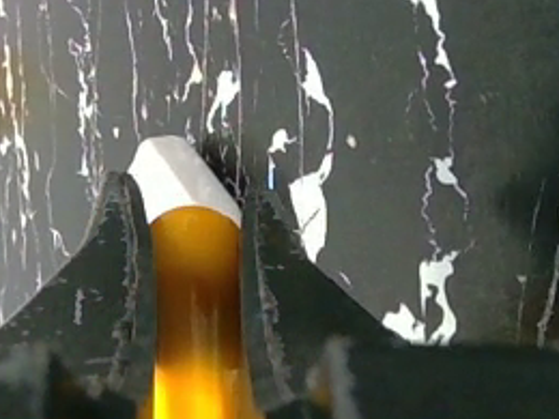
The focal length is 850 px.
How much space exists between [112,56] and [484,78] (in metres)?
0.179

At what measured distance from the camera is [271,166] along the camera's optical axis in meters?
0.207

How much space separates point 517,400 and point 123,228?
0.273 feet

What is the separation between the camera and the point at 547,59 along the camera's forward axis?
0.134 meters

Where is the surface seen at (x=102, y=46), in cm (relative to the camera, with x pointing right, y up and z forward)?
(-6.6, 6.0, 30.3)

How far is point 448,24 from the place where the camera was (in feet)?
0.498

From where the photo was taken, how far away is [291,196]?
0.661 feet

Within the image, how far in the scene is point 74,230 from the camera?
341 millimetres

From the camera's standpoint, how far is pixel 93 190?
0.317 m

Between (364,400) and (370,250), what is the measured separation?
13.9 centimetres

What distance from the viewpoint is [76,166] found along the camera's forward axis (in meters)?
0.334

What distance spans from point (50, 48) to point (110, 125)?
80 millimetres

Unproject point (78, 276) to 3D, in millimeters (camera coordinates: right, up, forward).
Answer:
(-24, -8, 102)

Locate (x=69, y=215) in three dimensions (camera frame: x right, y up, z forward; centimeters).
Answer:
(-8.7, -0.2, 34.5)

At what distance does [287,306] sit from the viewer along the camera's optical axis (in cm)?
9.8

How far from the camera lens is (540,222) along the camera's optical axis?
0.456ft
